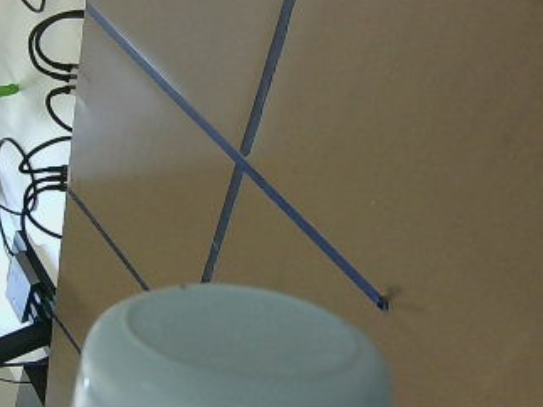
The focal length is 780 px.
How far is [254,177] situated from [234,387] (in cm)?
45.8

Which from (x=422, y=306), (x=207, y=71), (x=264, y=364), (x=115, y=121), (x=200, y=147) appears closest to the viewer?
(x=264, y=364)

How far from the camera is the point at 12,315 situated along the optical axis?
4.518 feet

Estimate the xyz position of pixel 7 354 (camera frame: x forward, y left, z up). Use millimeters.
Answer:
(1185, 407, -234)

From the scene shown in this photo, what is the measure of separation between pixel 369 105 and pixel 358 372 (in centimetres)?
34.6

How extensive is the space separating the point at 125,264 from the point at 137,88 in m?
0.216

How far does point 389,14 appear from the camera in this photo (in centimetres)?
45.2

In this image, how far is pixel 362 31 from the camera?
0.470 m

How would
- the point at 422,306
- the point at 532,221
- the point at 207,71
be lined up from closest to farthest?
the point at 532,221
the point at 422,306
the point at 207,71

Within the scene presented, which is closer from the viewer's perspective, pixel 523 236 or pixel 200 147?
pixel 523 236

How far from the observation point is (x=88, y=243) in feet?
2.855

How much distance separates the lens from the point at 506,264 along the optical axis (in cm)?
45.2

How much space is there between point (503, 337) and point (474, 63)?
0.521 ft

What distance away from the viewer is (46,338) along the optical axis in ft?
4.040

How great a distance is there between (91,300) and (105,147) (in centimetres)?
23.2

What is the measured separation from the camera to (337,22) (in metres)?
0.483

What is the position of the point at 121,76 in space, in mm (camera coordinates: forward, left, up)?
(698, 136, 116)

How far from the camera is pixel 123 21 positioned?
2.183 ft

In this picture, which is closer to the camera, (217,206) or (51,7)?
(217,206)

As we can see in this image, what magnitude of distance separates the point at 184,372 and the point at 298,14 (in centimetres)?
39.3

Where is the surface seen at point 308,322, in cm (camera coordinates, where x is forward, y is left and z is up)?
(16.4, -0.7, -2.4)

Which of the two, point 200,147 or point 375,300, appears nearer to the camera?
point 375,300

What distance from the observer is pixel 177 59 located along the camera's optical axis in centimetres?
62.3
